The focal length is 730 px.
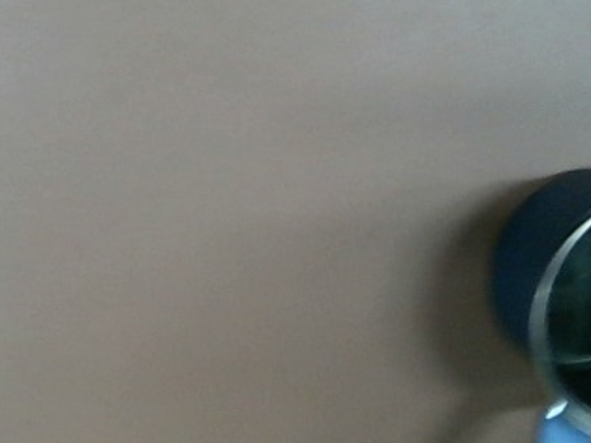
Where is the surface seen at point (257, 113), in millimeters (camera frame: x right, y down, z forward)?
(-28, -76, 513)

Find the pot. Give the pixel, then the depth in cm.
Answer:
[560,261], 48.3 cm

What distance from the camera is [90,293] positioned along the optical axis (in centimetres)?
51.8

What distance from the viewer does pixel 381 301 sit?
560mm

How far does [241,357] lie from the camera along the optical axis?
549 millimetres

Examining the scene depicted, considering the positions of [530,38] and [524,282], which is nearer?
[524,282]

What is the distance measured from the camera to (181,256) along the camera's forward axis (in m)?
0.52

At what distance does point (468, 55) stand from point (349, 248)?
0.525 feet

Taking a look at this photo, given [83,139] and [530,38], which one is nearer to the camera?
[83,139]

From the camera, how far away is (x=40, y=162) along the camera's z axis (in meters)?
0.49

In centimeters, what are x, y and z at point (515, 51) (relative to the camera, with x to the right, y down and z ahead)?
(15.2, -12.0, 53.7)

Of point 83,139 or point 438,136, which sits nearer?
point 83,139

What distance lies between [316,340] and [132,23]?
0.878 feet

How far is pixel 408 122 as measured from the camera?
53.4 centimetres

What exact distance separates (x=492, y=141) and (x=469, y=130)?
19mm

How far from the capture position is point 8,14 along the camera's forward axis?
1.533 feet

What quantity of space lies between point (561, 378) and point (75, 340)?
1.094ft

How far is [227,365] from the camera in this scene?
0.55 meters
